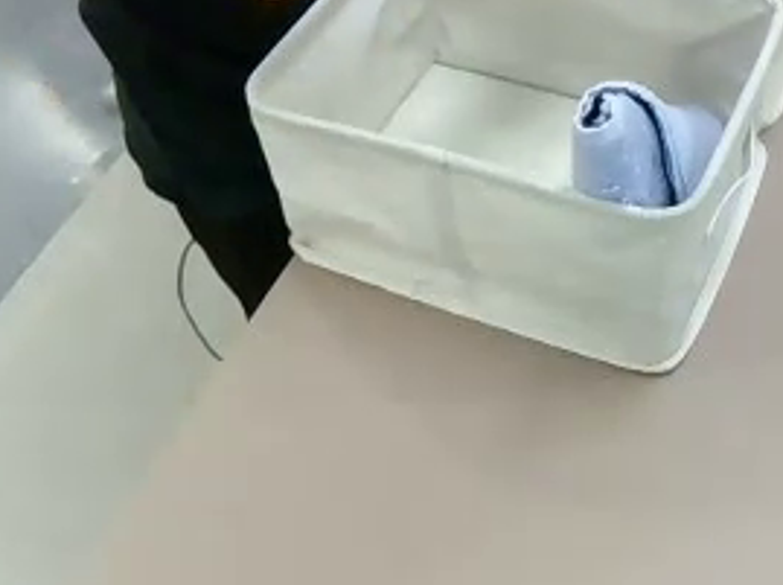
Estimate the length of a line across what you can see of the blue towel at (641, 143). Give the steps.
Actual size ≈ 5.7 cm
Endpoints: (622, 203), (657, 98)
Size in the image = √((657 − 622)² + (203 − 98)²) = 111 px
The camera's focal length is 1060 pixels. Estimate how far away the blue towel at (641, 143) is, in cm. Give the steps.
Depth = focal length × actual size / size in the image = 1060 × 5.7 / 111 = 54.4 cm
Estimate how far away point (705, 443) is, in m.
0.607
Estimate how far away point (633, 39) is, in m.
0.700
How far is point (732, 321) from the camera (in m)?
0.651
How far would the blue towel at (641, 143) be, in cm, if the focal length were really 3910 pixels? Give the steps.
Depth = focal length × actual size / size in the image = 3910 × 5.7 / 111 = 200.8 cm
